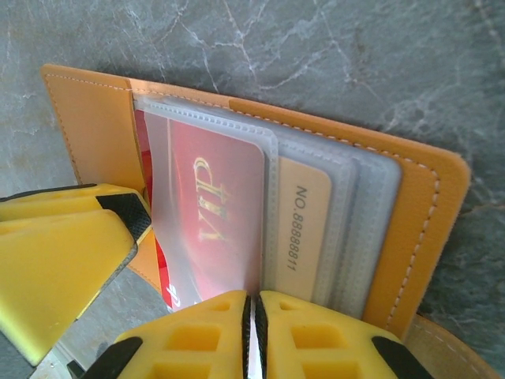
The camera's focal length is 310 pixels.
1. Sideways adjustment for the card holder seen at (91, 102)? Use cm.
6.3cm left
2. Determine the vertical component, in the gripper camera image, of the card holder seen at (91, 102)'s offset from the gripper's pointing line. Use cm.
5.0cm up
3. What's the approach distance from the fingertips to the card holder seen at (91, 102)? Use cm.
5.1cm
